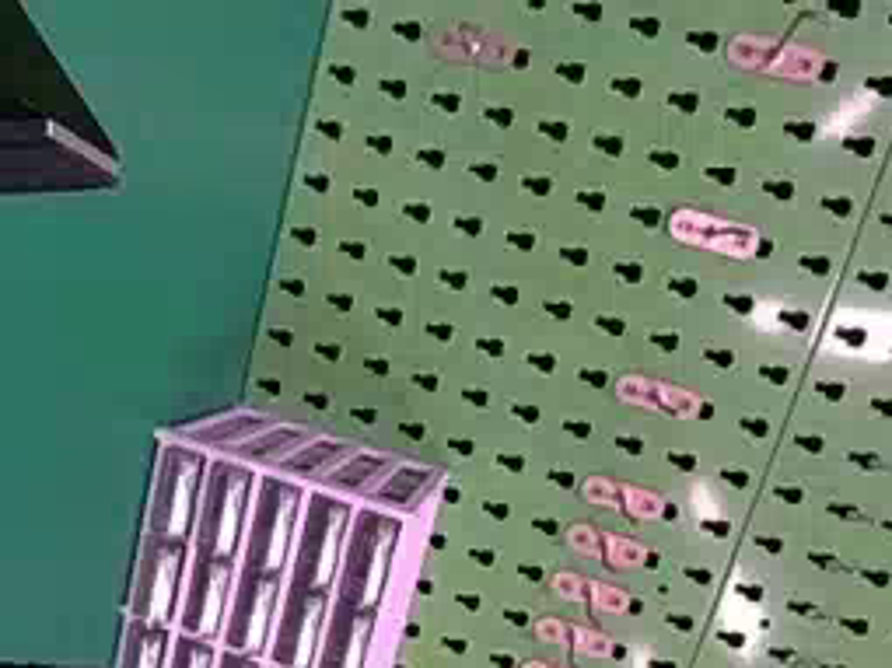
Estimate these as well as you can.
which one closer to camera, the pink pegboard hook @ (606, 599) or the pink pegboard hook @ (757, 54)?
the pink pegboard hook @ (757, 54)
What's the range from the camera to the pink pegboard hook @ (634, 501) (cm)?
70.1 cm
